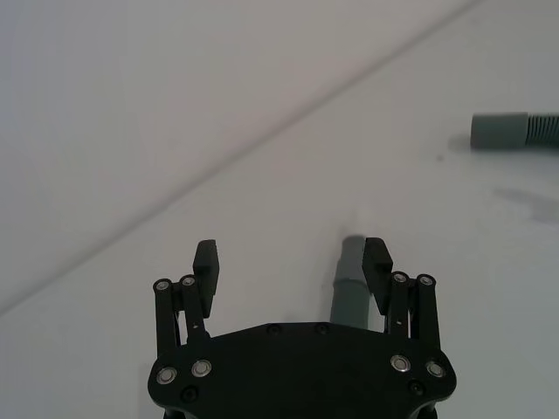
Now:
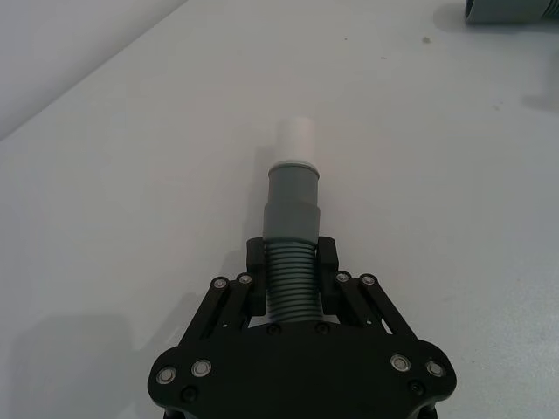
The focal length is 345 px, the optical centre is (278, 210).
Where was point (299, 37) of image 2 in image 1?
[347, 159]
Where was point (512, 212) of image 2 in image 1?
[490, 280]
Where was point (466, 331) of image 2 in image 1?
hidden
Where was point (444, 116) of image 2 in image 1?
[446, 212]
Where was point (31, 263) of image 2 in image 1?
hidden
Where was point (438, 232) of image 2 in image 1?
hidden
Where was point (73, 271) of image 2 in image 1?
hidden
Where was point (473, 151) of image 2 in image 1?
[466, 236]
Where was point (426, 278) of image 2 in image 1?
hidden
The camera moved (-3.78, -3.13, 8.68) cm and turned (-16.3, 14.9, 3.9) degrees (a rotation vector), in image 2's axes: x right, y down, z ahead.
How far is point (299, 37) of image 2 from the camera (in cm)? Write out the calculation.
In image 1: (347, 159)
Lens distortion: small
Without the rotation = (347, 159) rotated by (16.3, -14.9, -3.9) degrees = (250, 51)
Disparity in x = 250 - 299 = -49 px
Pixels from centre = 250 - 278 = -28 px
Depth = (focal length * move right - pixels from centre * move ahead) / disparity = (345 * (-3.78) - (-28) * 8.68) / (-49) = (-1304.1 - (-243.04)) / (-49) = -1061.06 / (-49) = 21.7 cm
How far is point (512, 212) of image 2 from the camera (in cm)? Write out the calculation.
In image 1: (490, 280)
Lens distortion: small
Without the rotation = (490, 280) rotated by (16.3, -14.9, -3.9) degrees = (380, 168)
Disparity in x = 380 - 512 = -132 px
Pixels from centre = 380 - 278 = 102 px
Depth = (focal length * move right - pixels from centre * move ahead) / disparity = (345 * (-3.78) - 102 * 8.68) / (-132) = (-1304.1 - 885.36) / (-132) = -2189.46 / (-132) = 16.6 cm
